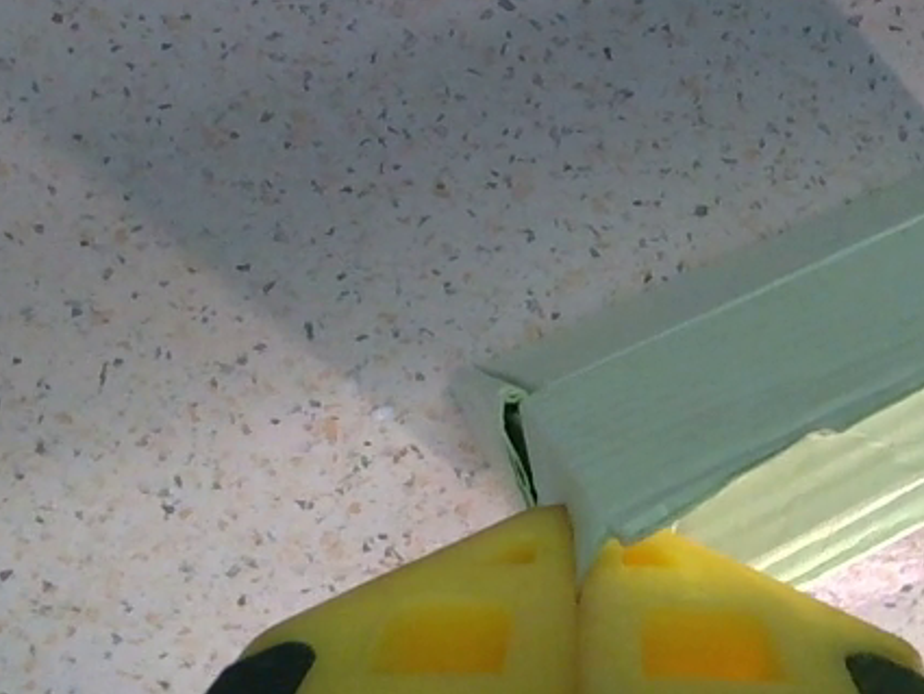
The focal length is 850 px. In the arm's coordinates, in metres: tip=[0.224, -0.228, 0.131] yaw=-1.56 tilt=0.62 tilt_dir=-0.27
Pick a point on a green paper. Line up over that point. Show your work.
Green paper: at (725, 392)
Going straight down, the gripper lands at: (489, 443)
Error right in the image ≈ 0.016 m
Error up in the image ≈ 0.018 m
Image right, in the arm's axes = (cos(yaw), sin(yaw)) = (cos(-1.56), sin(-1.56)) = (0.011, -1.000)
Image up, in the arm's axes = (-sin(yaw), cos(yaw)) = (1.000, 0.011)
Move = error right × image right + error up × image up = 0.016 × (0.011, -1.000) + 0.018 × (1.000, 0.011) = (0.018, -0.016) m
Target = tip + move = (0.224, -0.228) + (0.018, -0.016) = (0.242, -0.244) m
Distance to move = √(0.018² + (-0.016)²) = 0.024 m
Lined up already (within 0.02 m)? 0.024 ≥ 0.02, so no
